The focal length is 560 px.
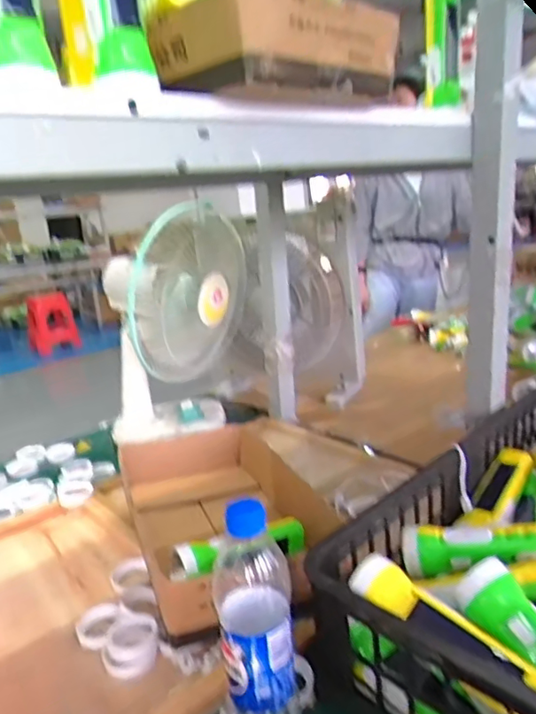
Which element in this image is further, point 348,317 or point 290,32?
point 348,317

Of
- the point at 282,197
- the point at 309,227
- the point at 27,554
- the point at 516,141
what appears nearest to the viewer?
the point at 516,141

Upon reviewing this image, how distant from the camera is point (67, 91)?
424 millimetres

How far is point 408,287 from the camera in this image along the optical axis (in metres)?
2.604

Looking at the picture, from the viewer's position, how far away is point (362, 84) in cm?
54.3

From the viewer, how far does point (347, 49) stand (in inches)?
20.03

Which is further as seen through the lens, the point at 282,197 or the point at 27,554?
the point at 282,197

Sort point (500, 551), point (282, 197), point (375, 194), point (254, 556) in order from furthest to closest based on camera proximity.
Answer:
point (375, 194) > point (282, 197) > point (500, 551) > point (254, 556)

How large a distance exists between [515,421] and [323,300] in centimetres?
52.6

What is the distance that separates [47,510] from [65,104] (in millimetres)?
661

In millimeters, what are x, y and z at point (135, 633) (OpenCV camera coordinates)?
(-141, 295, 596)

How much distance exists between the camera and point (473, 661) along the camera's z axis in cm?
39.2

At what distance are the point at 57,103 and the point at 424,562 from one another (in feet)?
1.792

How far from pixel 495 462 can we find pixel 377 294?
6.166ft

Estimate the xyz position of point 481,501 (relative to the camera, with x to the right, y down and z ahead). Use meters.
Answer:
(0.273, 0.185, 0.713)

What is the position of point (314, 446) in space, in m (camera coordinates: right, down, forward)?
(0.092, 0.176, 1.096)

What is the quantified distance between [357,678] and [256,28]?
1.838 feet

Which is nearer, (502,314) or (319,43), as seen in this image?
(319,43)

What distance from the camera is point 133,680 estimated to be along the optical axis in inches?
21.55

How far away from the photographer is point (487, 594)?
0.467 meters

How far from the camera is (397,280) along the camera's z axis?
101.15 inches

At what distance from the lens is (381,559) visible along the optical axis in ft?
1.628

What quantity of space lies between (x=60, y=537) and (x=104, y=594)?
17.1cm
